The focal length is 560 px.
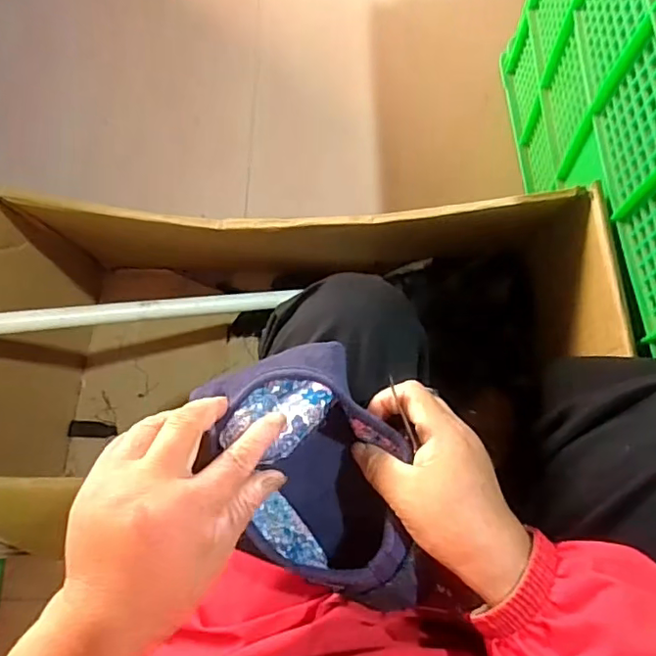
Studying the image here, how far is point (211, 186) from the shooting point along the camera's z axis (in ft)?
3.256

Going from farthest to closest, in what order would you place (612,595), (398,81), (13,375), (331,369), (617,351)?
(398,81) > (13,375) > (617,351) > (331,369) > (612,595)

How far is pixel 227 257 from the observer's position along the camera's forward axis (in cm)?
83.4

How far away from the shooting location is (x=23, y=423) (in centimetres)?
77.6

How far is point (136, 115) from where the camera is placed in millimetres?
1032

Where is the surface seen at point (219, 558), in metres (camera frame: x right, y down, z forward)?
(-0.060, 0.128, 0.315)

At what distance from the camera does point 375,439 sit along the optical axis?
1.225 feet

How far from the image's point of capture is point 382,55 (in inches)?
41.68

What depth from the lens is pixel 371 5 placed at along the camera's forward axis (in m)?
1.101

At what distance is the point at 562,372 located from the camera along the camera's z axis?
26.44 inches

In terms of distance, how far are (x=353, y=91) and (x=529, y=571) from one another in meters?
0.932

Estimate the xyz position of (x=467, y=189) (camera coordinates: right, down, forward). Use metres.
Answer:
(0.236, -0.235, 0.949)

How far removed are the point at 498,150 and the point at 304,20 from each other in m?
0.474

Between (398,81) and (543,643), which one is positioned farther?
(398,81)

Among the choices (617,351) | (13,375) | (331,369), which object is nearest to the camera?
(331,369)

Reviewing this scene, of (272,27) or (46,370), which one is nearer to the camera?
(46,370)

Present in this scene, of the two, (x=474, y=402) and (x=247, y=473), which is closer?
(x=247, y=473)

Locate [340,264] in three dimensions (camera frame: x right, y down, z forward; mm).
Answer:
(19, -96, 854)

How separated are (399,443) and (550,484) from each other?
7.01 inches

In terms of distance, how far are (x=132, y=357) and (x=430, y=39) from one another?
797 millimetres

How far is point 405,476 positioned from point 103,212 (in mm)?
524

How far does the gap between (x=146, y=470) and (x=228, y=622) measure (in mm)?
154

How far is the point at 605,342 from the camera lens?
61.0cm
